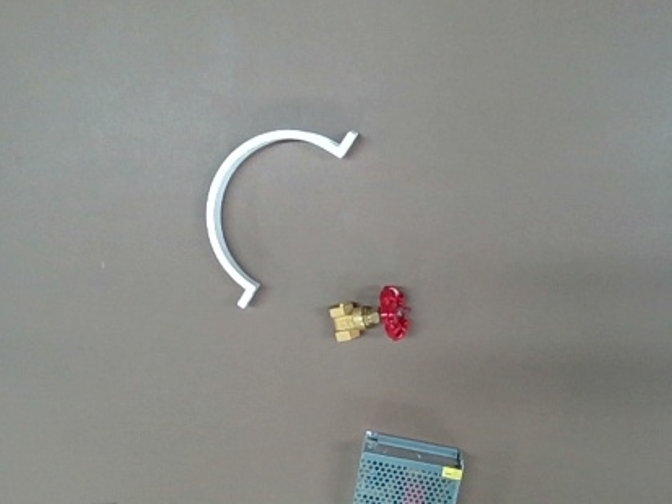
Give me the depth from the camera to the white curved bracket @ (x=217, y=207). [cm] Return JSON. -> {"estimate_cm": 61.8}
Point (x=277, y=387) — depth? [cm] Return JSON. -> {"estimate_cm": 64.6}
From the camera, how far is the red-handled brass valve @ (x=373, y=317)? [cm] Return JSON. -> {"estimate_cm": 60.7}
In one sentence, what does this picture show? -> A white curved bracket, a brass valve with a red handwheel and a partly visible perforated metal box lie on a plain grey-brown surface.
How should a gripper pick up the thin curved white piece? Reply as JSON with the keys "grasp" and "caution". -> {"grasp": "close the jaws across the narrow band near the middle of the arc", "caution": "use gentle force so the thin curve does not bend or twist"}
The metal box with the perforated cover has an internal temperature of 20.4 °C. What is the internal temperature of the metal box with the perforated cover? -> Its internal temperature is 20.4 °C.
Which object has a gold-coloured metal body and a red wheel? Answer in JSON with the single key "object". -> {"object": "valve"}
